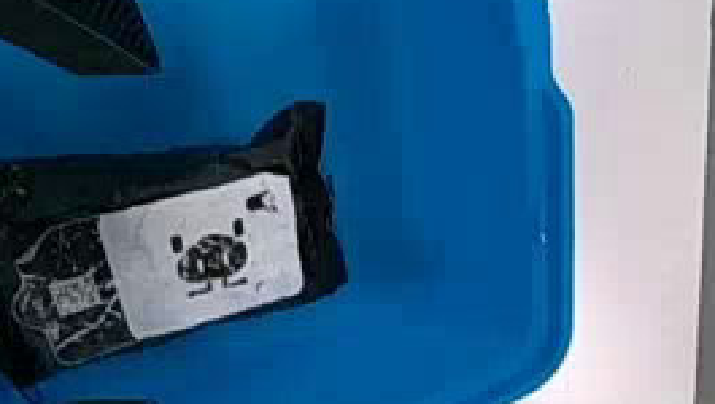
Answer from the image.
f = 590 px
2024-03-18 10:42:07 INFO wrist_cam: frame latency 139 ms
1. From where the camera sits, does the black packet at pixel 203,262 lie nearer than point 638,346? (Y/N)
Y
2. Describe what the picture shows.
A black packet with a white panel bearing a cartoon-like figure lies in a blue container on a pale surface, with a dark ridged piece at the top left.
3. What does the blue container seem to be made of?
It seems to be made of smooth plastic.
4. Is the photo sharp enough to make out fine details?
No, it is soft and blurry, so the fine details are smeared.
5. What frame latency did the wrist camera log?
The logged frame latency was 139 ms.
